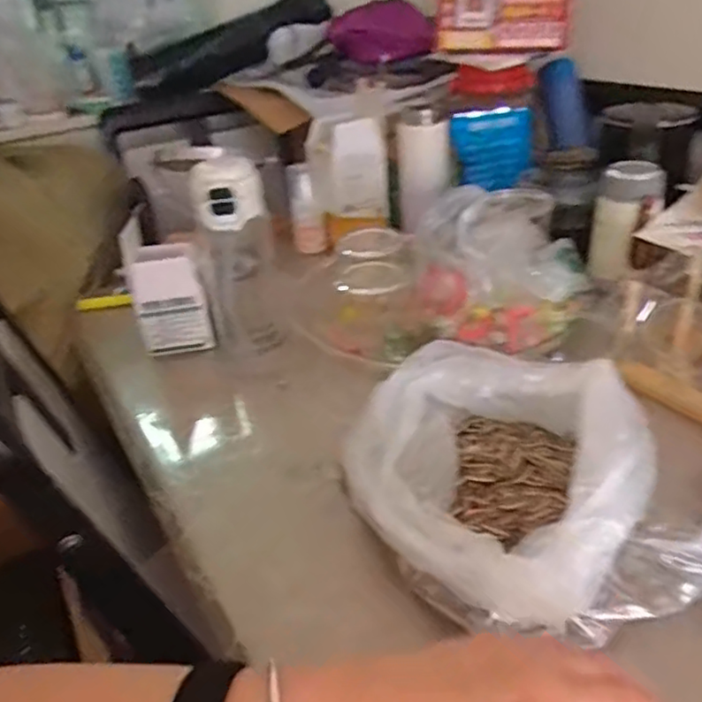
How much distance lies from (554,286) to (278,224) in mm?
798

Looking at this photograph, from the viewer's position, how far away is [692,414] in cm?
59.6

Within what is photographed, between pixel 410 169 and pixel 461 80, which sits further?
pixel 461 80

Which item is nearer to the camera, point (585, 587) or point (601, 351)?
point (585, 587)

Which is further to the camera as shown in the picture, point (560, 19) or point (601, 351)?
point (560, 19)

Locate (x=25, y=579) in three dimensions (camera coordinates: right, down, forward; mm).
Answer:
(-347, 244, 702)

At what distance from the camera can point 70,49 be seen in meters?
1.556

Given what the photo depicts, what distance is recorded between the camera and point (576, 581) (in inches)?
15.30

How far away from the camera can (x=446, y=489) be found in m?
0.467

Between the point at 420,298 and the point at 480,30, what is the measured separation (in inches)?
22.02

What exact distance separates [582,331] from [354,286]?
0.837 ft

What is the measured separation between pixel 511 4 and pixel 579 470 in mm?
846

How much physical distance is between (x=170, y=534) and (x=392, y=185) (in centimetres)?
67.1

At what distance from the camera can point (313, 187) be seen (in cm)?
100.7

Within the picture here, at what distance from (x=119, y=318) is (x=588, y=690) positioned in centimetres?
81.1

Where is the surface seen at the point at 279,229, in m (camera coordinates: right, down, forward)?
(-0.143, -0.245, 1.328)

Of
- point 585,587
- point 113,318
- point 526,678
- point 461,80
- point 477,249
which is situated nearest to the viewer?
point 526,678

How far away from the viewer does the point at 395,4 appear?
4.494ft

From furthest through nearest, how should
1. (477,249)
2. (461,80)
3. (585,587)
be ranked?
(461,80) > (477,249) > (585,587)

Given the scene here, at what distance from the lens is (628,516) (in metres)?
0.416

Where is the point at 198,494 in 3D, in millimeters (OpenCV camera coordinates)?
(-137, 129, 590)

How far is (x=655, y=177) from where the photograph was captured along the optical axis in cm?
73.9

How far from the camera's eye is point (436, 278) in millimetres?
748
